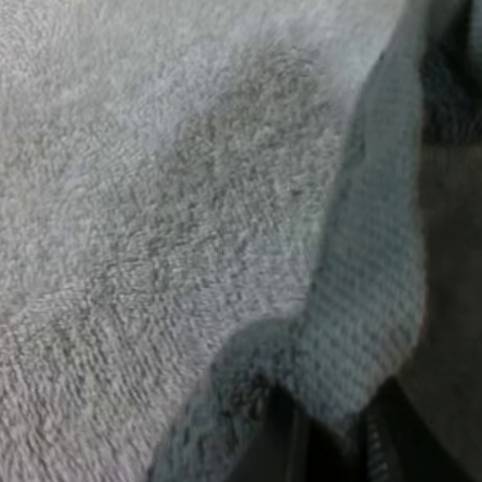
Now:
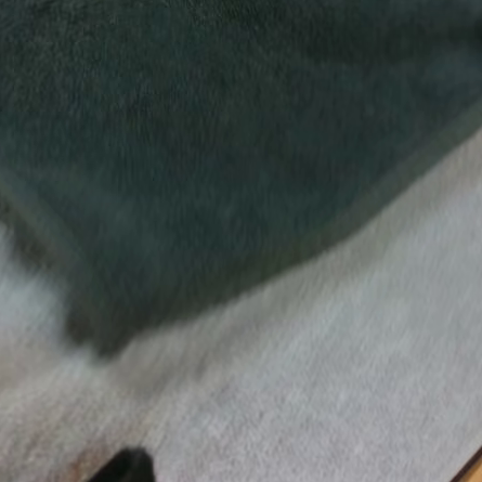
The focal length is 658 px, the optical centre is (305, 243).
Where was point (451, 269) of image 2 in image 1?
out of view
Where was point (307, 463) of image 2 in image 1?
out of view
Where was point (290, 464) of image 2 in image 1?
out of view
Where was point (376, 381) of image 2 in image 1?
out of view
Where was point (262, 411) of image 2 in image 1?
out of view
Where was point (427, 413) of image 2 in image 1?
out of view
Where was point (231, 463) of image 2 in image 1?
out of view
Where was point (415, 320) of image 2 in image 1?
out of view
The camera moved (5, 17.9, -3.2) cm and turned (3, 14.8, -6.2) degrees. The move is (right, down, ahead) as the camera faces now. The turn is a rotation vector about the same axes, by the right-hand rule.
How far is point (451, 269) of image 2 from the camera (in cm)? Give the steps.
Same point in image 1: out of view, so can't triangulate
Depth by eye: about 31.7 cm
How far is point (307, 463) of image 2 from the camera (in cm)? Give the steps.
Same point in image 1: out of view, so can't triangulate
Depth by eye: about 25.5 cm
